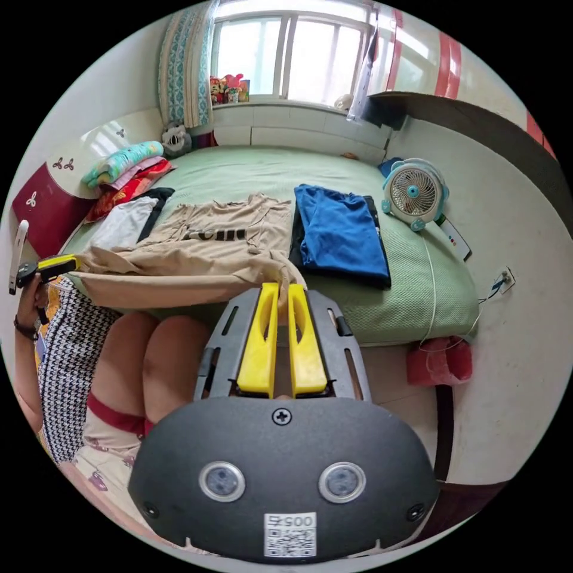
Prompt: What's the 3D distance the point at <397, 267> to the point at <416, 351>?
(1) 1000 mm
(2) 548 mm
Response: (2)

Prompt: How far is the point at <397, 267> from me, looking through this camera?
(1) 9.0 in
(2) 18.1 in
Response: (2)

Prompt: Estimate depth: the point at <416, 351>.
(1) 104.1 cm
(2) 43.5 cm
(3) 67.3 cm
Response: (3)

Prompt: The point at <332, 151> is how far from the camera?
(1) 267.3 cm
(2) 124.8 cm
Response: (2)

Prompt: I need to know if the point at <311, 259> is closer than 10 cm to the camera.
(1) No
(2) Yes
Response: (1)

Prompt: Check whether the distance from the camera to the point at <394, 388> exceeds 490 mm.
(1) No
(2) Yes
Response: (2)

